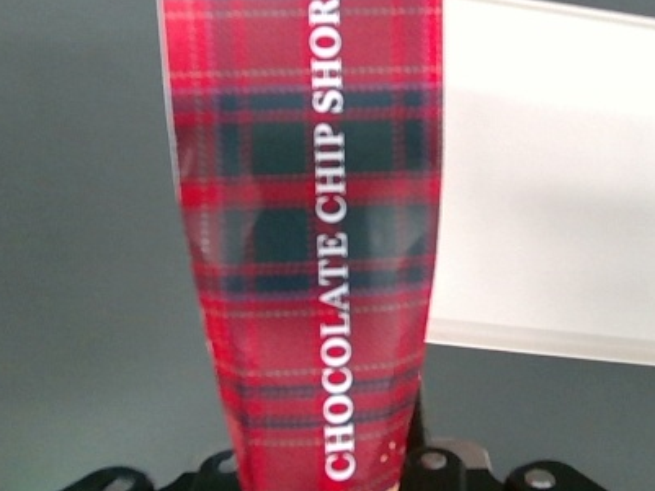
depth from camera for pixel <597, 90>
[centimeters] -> Roughly 43 cm from the viewpoint.
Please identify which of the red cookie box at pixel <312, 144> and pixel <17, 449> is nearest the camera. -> The red cookie box at pixel <312, 144> is closer to the camera.
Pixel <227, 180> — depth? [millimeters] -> 87 mm, roughly.
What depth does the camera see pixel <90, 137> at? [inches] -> 18 in.
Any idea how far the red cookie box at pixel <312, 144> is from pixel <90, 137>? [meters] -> 0.43 m or so.
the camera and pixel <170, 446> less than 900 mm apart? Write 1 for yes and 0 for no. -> 1
